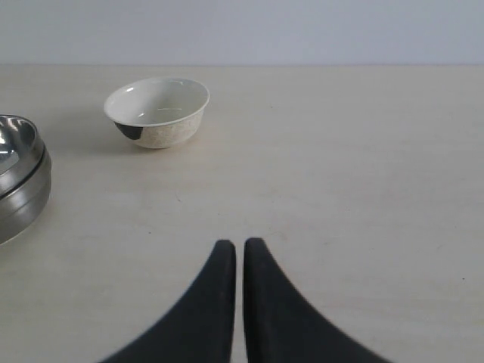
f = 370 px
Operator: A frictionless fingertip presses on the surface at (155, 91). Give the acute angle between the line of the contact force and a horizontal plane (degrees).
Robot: 21
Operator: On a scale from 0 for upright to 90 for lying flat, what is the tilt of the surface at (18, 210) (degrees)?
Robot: 9
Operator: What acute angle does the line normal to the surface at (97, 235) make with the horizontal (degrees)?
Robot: 90
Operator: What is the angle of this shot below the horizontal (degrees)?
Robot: 40
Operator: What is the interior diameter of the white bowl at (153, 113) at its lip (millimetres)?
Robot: 112
